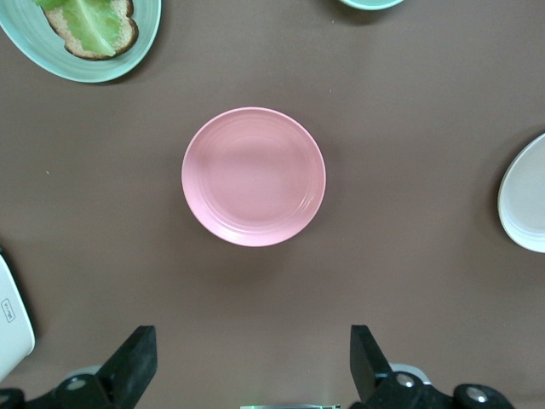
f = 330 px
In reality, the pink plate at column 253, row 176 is 199 millimeters wide.
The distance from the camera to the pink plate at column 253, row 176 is 475 millimeters.
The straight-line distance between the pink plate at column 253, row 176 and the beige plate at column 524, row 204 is 400 millimeters.
